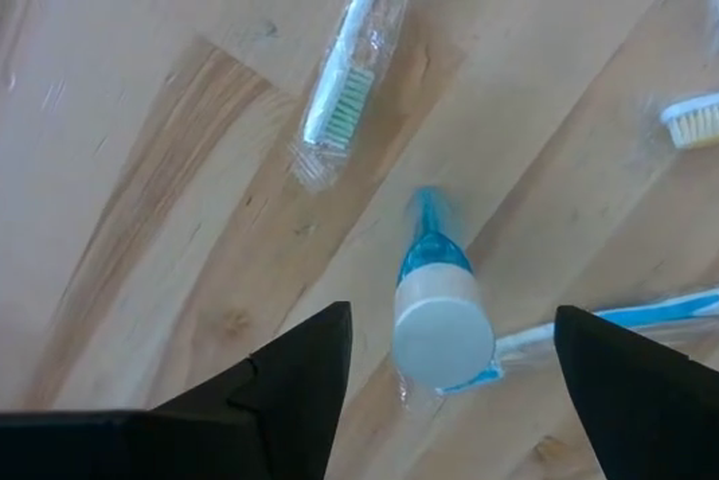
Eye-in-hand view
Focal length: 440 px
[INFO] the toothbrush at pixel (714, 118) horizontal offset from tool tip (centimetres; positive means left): -12
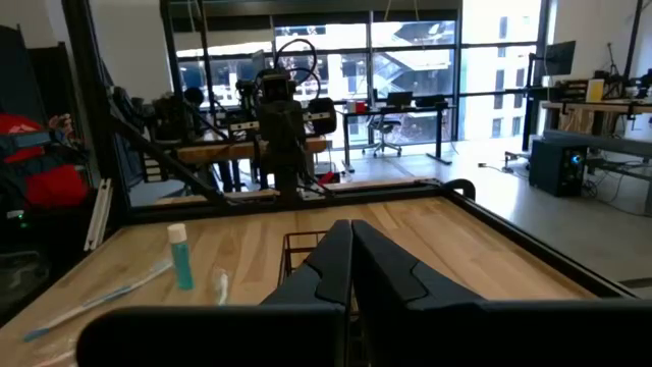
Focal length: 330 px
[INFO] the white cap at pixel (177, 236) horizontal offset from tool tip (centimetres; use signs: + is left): 20
